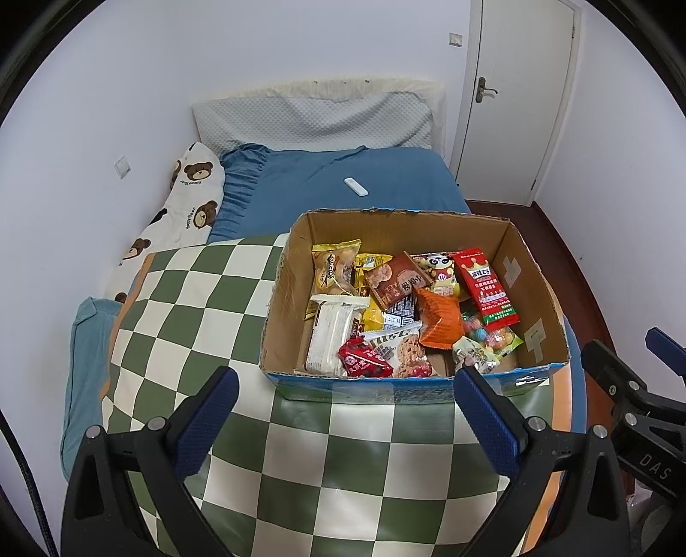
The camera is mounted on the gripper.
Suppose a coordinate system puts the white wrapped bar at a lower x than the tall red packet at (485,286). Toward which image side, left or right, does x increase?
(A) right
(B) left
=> (A)
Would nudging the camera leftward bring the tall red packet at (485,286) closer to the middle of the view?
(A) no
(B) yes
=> (A)
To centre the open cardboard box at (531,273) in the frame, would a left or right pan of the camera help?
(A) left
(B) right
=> (B)
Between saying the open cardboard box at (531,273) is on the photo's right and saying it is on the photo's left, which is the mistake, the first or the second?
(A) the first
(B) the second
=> (B)
